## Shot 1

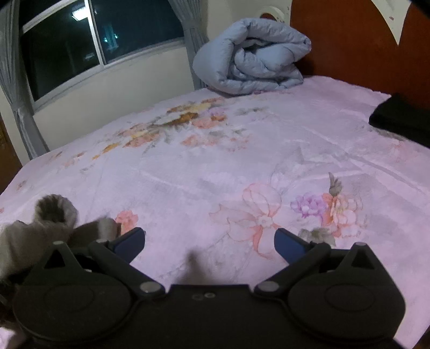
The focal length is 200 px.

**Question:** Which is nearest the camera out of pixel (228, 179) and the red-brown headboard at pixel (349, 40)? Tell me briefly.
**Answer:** Pixel (228, 179) is closer.

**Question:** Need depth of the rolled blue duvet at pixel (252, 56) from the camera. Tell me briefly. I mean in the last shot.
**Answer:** That's 717 mm.

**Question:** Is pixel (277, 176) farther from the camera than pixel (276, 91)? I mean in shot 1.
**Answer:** no

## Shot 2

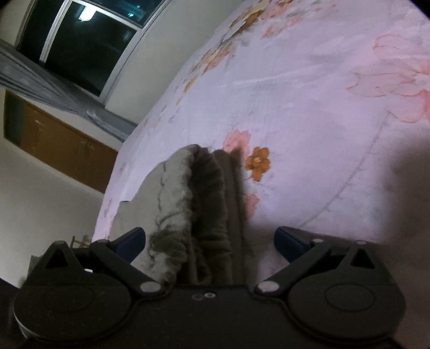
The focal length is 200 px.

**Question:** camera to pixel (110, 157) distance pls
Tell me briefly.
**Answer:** Estimated at 2123 mm.

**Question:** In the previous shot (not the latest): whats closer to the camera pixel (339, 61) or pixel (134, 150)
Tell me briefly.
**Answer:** It's pixel (134, 150).

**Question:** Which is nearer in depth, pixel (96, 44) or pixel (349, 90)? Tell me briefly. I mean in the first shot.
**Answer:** Should be pixel (349, 90).

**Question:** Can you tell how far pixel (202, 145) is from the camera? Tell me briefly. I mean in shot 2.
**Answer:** It's 282 mm away.

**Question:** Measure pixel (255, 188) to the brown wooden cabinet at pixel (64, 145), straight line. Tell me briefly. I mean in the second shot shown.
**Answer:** Somewhere around 2573 mm.

